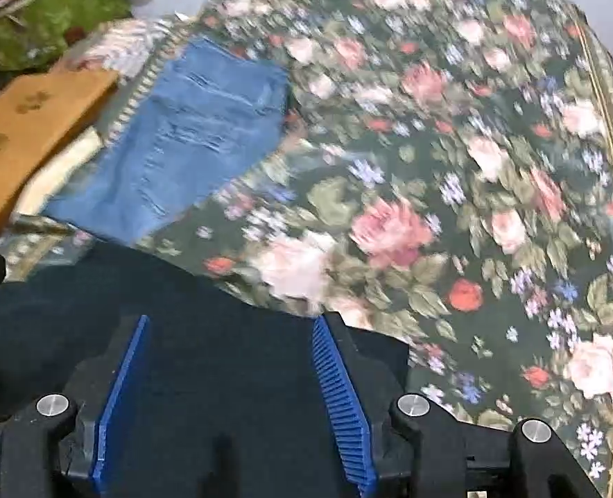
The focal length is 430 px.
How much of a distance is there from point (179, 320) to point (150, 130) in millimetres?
350

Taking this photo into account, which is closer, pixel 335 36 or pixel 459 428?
pixel 459 428

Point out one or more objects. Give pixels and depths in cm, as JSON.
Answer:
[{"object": "green bag", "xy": [48, 17], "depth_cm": 111.4}]

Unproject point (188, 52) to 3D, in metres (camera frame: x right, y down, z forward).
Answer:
(-0.162, -0.282, 0.551)

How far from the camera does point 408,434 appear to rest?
0.248 ft

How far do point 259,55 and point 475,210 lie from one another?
42.2 cm

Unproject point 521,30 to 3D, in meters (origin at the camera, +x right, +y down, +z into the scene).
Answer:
(0.305, -0.281, 0.474)

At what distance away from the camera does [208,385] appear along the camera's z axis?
9.06 inches

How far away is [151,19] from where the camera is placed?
91.9 cm

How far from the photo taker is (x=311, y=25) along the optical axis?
59.7cm

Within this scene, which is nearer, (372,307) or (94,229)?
(372,307)

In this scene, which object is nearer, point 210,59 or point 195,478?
point 195,478

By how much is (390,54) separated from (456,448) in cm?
59.2

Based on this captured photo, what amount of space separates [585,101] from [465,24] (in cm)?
20.7

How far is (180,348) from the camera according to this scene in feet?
0.800

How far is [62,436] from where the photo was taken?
0.065 meters

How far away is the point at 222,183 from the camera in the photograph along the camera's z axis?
1.584ft

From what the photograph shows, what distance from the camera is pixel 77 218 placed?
446mm
